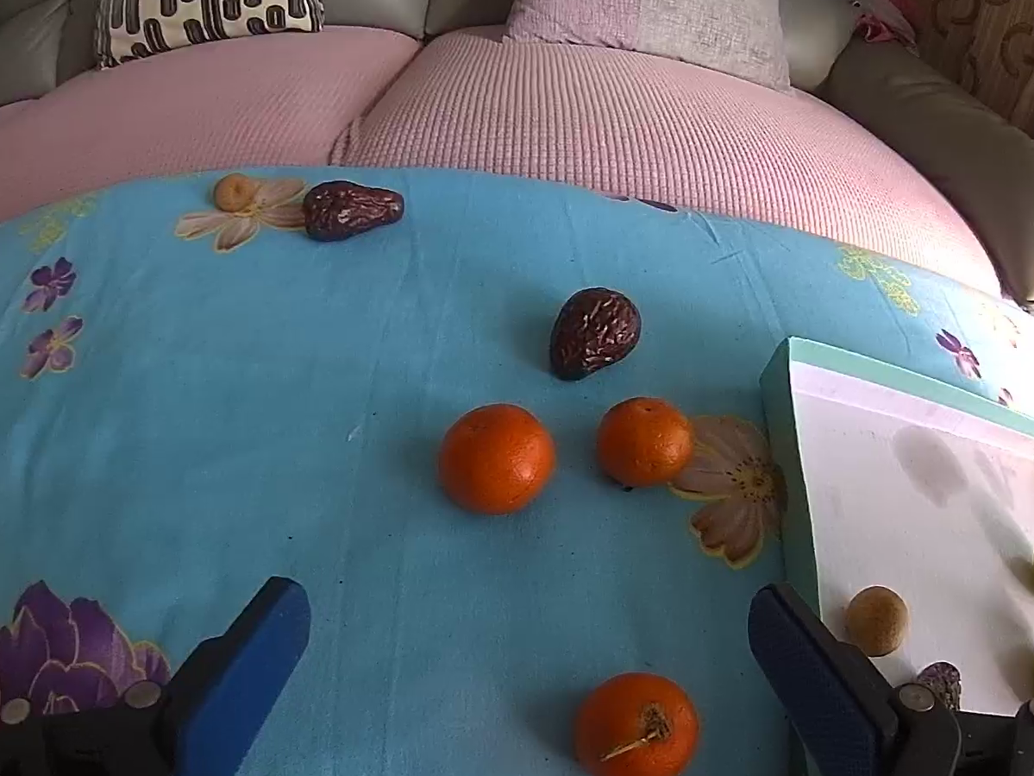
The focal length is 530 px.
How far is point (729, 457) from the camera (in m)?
0.214
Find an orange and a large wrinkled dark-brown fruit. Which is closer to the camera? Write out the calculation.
Orange: pixel (498, 451), depth ≈ 16.9 cm
Large wrinkled dark-brown fruit: pixel (594, 334), depth ≈ 21.4 cm
Depths: 16.9 < 21.4
Answer: orange
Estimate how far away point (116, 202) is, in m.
0.260
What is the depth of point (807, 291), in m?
0.289
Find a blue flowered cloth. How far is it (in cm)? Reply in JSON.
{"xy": [149, 404], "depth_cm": 18.6}
